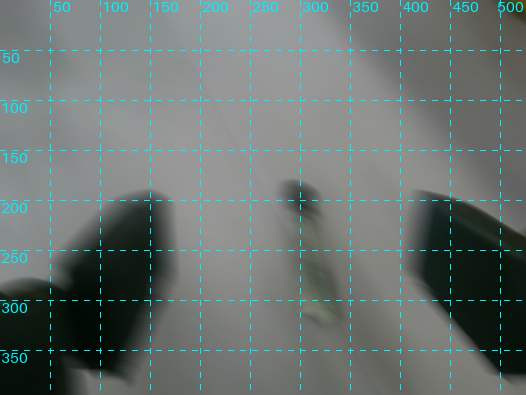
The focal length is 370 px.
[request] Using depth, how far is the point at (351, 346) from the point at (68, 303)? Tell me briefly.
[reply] Roughly 102 mm in a straight line.
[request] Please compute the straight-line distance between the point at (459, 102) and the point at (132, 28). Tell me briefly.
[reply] Around 168 mm, point to point.
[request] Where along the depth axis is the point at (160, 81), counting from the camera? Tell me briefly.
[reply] Close to 180 mm.
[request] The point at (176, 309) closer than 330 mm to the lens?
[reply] Yes
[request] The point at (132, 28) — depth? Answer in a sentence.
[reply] The point at (132, 28) sits about 193 mm away.
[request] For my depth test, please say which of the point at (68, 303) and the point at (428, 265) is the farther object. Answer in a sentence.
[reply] The point at (428, 265) is further away.
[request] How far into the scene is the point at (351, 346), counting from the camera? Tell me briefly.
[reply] Around 134 mm.
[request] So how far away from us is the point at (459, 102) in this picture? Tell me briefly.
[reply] Approximately 168 mm.
